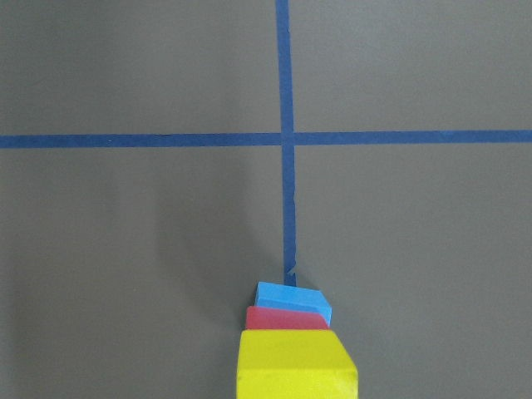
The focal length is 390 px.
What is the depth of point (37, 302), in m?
0.298
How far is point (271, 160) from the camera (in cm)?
30.2
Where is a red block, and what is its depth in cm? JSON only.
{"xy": [261, 317], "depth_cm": 24.0}
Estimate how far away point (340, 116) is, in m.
0.303
